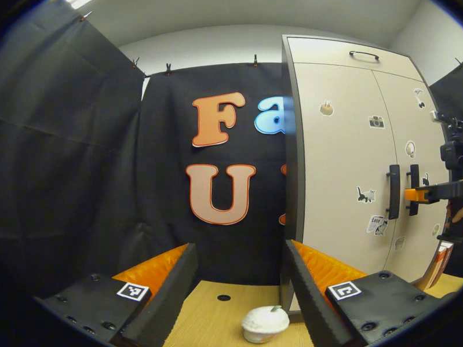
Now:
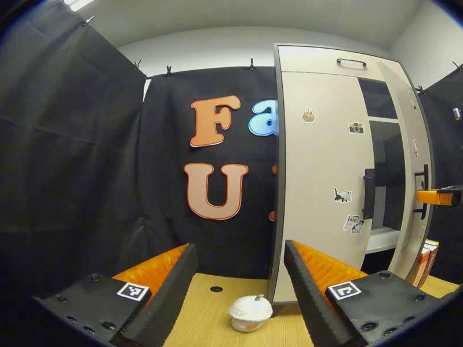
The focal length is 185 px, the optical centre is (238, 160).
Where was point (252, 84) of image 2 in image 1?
[256, 81]
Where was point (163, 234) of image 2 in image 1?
[164, 241]
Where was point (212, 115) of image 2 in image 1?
[216, 113]
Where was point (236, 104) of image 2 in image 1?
[240, 101]
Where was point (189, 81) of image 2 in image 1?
[190, 79]
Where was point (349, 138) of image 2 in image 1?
[370, 132]
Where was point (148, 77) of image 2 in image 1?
[146, 76]
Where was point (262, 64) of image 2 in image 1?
[266, 59]
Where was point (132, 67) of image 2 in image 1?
[131, 65]
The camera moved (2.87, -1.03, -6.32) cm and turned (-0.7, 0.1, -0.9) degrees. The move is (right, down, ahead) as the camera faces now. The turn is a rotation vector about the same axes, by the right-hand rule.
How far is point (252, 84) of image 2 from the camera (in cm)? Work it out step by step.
Match in image 1: (256, 81)
Lens distortion: too large to triangulate
Depth ≈ 102.8 cm
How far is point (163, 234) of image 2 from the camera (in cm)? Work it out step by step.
Match in image 1: (164, 241)
Lens distortion: too large to triangulate
Depth ≈ 90.7 cm
